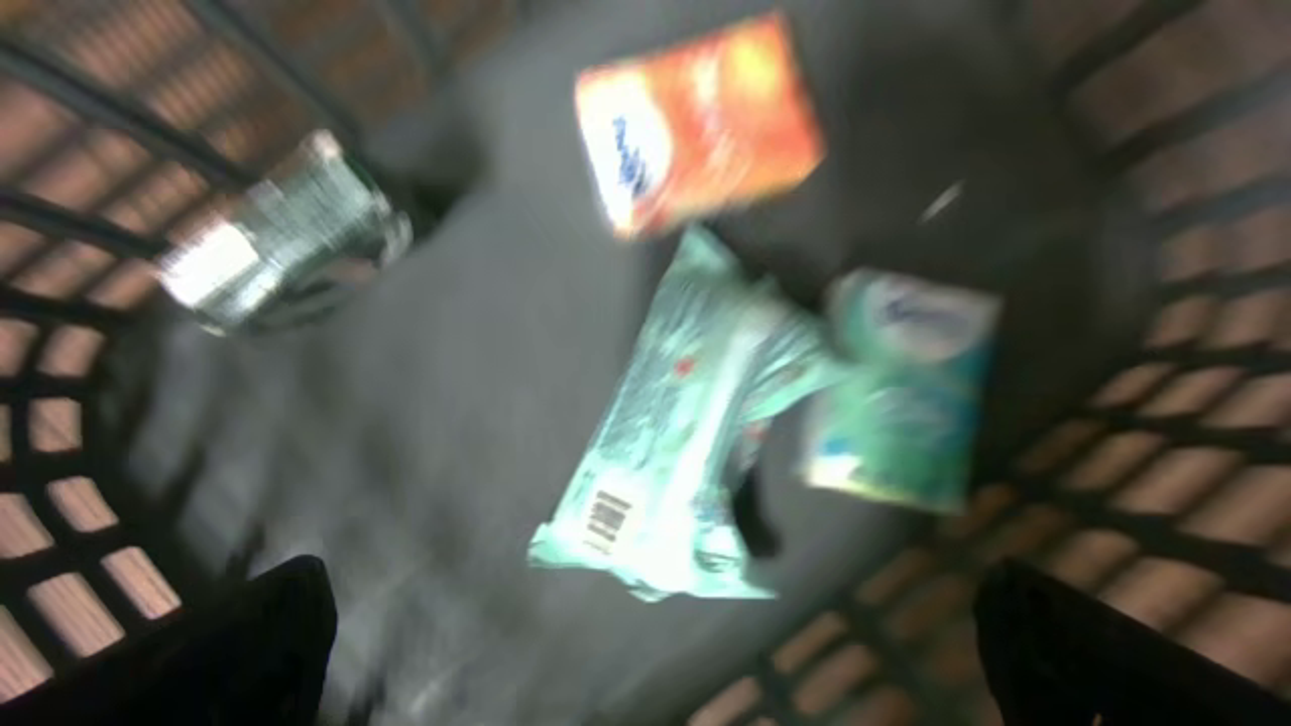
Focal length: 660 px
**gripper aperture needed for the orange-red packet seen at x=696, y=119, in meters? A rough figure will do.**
Somewhere near 0.07 m.

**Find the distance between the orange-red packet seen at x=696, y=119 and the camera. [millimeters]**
218 mm from the camera.

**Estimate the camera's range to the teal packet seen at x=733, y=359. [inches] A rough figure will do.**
Approximately 8 in.

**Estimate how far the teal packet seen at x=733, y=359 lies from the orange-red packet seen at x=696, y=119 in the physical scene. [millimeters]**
Best guess: 81 mm.

